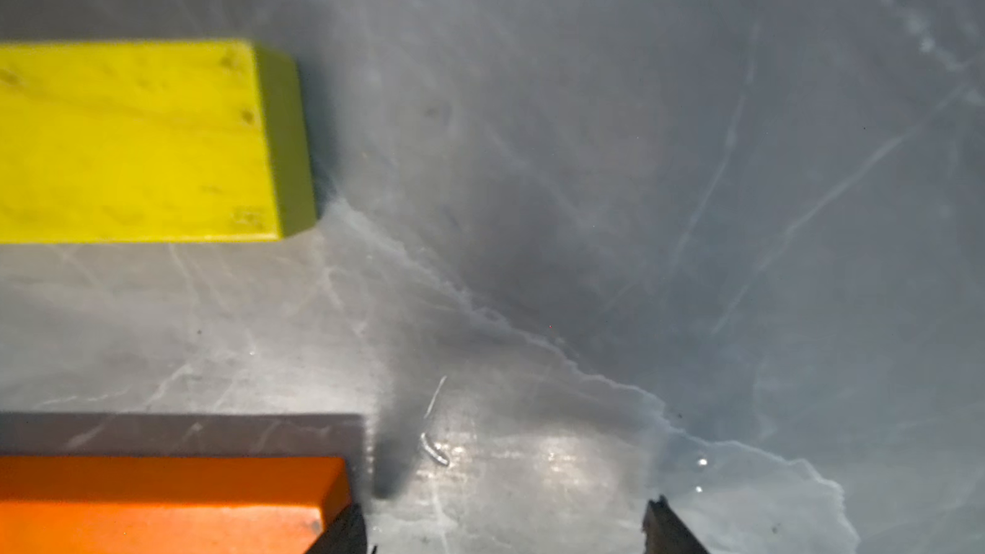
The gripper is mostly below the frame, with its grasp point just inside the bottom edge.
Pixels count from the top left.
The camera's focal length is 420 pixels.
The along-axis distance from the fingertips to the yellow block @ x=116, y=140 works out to 0.7 cm.
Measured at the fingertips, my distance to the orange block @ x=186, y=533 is 7.1 cm.
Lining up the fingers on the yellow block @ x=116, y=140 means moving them 6.4 cm to the left and 7.8 cm up.
